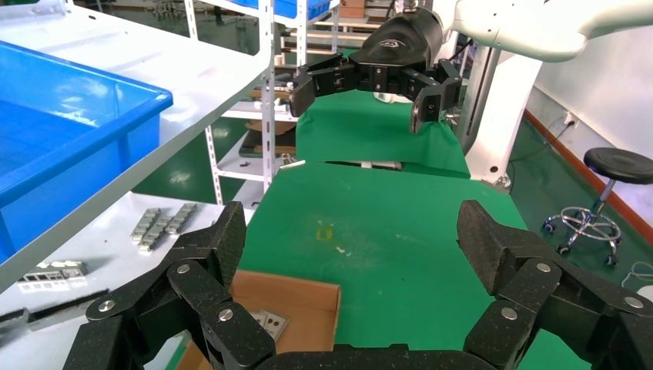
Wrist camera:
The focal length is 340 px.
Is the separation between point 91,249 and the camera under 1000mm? Yes.
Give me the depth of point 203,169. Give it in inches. In camera coordinates, point 203,169 has a depth of 91in.
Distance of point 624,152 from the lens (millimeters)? The distance from the camera to point 624,152 is 1755mm.
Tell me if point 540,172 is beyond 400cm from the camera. No.
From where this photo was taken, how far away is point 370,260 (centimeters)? In camera coordinates, point 370,260 has a depth of 63cm.
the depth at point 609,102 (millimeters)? The range from the camera to point 609,102 is 2375mm.
